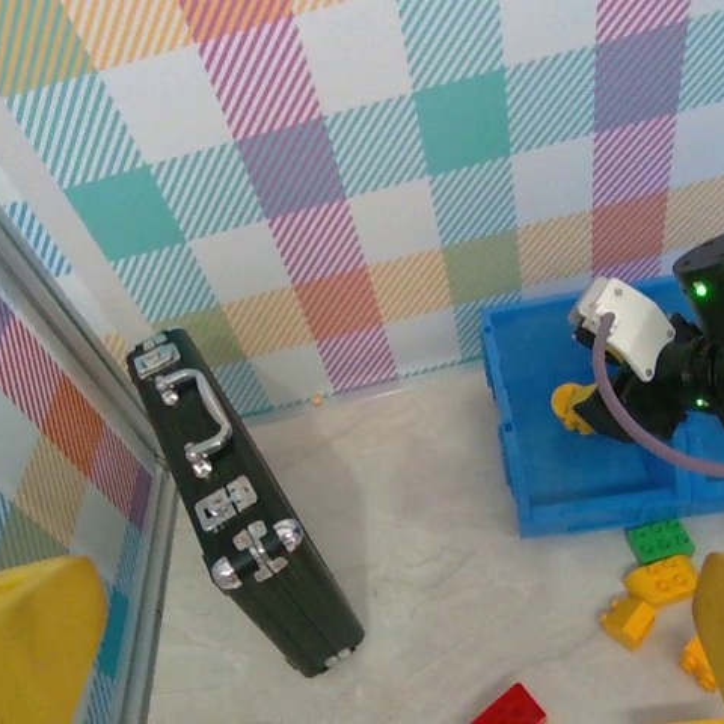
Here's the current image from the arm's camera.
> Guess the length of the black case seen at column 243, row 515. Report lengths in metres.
about 0.342 m
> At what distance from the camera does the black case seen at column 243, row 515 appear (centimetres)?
about 40.7 cm
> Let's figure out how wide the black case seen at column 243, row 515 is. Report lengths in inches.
about 2.5 in
